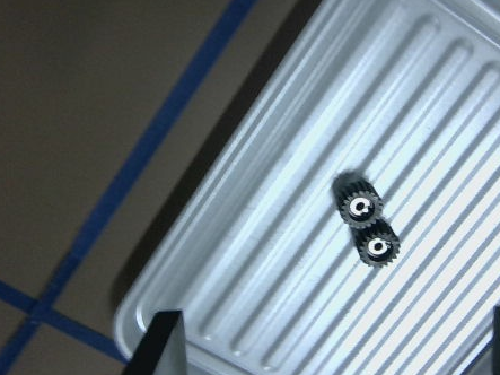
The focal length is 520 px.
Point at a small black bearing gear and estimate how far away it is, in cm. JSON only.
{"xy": [376, 243], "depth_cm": 26.8}
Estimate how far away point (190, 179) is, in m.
0.26
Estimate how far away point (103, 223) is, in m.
0.27
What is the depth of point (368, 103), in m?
0.25
